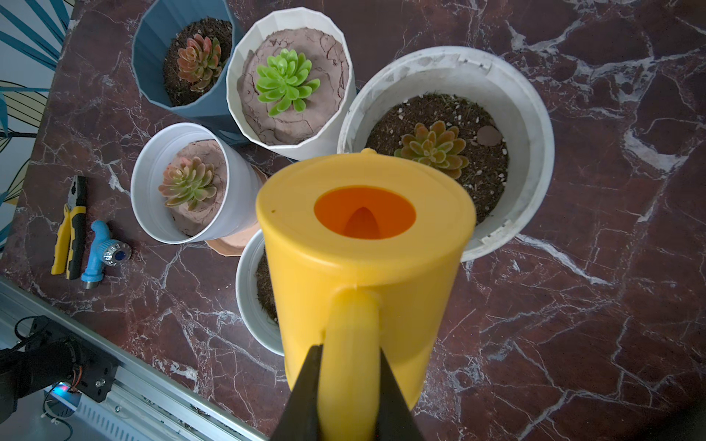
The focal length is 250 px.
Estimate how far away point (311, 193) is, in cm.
10.6
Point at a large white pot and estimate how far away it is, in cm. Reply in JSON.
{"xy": [236, 218], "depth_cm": 30.2}
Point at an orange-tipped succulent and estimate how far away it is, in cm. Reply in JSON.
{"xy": [199, 58], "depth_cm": 29.3}
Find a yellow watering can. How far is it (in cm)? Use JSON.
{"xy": [349, 282], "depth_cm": 7.6}
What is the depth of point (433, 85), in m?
0.24
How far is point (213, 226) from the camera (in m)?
0.27
